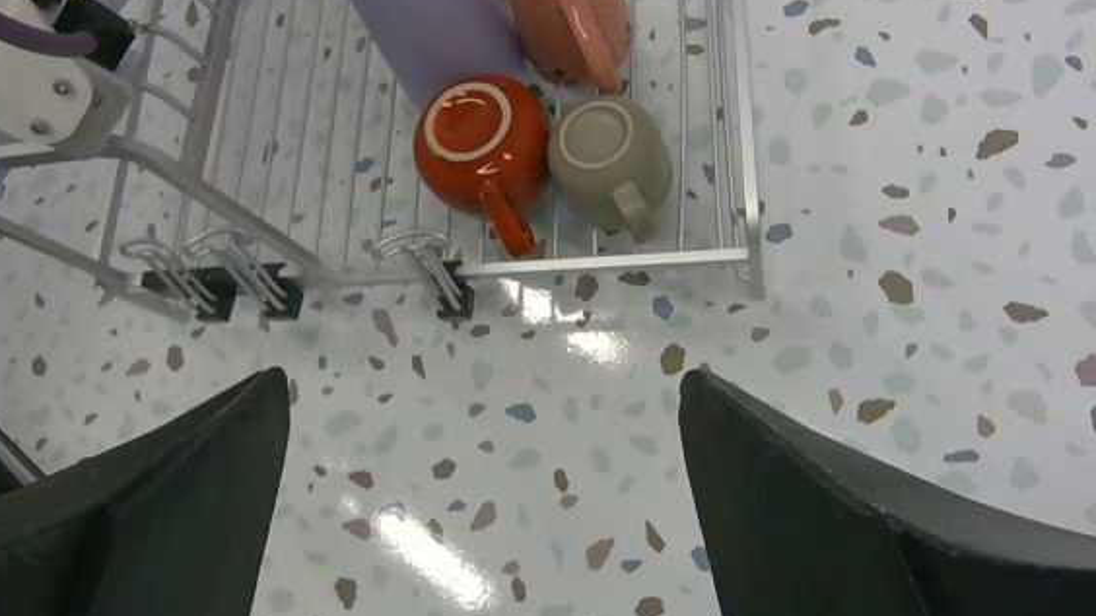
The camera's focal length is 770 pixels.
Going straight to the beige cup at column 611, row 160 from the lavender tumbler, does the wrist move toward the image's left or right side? right
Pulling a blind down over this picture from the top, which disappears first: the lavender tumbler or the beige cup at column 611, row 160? the lavender tumbler
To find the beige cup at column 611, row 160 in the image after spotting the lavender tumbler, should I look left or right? right
